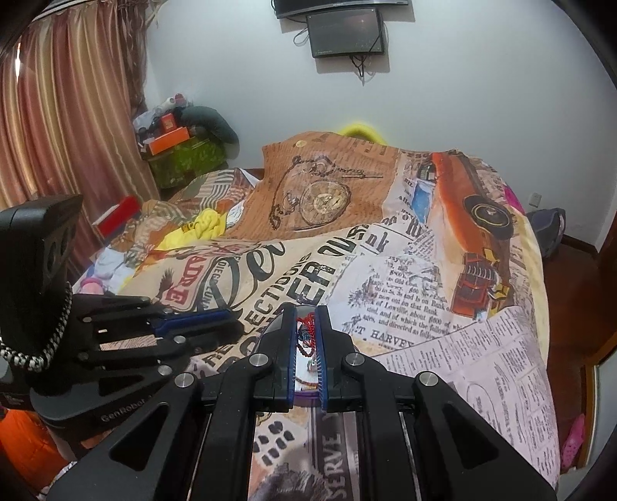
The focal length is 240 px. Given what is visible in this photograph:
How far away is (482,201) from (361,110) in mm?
970

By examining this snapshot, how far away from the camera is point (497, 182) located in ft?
1.567

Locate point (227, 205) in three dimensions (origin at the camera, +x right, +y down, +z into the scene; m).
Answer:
(-0.301, -0.203, 0.933)

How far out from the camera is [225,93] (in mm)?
1356

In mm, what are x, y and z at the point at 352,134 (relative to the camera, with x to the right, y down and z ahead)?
(305, -706, 1249)

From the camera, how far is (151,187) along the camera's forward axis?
157.1 centimetres

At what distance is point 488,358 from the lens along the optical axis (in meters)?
0.173

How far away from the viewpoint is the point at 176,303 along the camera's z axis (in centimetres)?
31.8

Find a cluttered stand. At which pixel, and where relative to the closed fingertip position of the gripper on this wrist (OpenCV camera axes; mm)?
(181, 153), offset (-786, -700, 1199)

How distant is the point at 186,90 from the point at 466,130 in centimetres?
199.8

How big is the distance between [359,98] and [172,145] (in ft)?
3.866

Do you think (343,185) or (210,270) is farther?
(343,185)

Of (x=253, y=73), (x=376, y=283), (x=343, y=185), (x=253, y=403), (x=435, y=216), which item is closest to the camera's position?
(x=253, y=403)

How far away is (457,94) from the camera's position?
0.830m

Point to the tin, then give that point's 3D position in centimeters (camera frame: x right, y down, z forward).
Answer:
(305, 391), at (0.4, 11.0, 17.0)

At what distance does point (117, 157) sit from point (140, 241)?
1.150 metres

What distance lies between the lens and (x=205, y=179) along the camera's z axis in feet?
3.645

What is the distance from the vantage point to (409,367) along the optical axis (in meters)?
0.196
